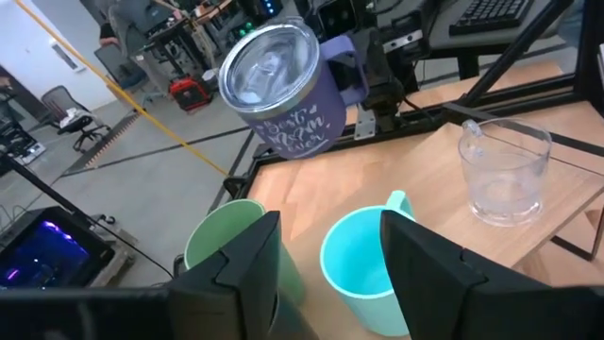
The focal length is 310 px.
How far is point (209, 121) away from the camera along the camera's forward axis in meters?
3.930

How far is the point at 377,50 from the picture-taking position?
0.353 metres

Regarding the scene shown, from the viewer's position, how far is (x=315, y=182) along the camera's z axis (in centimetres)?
71.6

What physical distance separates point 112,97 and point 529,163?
710.6 centimetres

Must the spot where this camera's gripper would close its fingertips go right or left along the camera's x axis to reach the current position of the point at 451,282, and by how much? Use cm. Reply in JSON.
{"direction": "right", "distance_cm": 2.1}

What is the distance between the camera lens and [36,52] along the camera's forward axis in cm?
512.6

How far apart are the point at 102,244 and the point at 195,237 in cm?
242.4

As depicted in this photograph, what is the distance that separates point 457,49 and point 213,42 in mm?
5142

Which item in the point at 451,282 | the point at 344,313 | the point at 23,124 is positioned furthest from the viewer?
the point at 23,124

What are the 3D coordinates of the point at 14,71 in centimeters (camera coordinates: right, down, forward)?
(-479.4, -168.4, 500.7)

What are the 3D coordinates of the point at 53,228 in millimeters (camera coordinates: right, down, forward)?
(-1707, 373, 2052)

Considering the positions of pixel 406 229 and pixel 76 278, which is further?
pixel 76 278

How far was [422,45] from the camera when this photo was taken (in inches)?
14.77

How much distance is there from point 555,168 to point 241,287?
39.4 centimetres

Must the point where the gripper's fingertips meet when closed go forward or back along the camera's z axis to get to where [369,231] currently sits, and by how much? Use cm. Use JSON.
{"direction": "forward", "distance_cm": 17.1}

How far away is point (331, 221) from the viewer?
408 mm

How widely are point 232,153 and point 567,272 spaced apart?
2.872m

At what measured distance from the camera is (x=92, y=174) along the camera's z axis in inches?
170.45

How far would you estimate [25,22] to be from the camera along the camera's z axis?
4977 millimetres

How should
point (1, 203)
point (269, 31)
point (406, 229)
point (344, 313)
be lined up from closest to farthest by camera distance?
1. point (406, 229)
2. point (269, 31)
3. point (344, 313)
4. point (1, 203)

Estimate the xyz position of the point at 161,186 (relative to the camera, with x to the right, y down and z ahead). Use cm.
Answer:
(-145.9, 13.7, 311.4)

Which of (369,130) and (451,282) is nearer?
(451,282)

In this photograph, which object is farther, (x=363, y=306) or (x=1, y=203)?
(x=1, y=203)

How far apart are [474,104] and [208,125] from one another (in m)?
3.592

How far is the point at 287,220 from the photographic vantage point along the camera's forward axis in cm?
66.0

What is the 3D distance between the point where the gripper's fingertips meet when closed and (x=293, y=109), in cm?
18.0

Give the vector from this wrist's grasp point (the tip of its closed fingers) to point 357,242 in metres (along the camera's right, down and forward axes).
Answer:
(0.039, 0.045, 0.173)
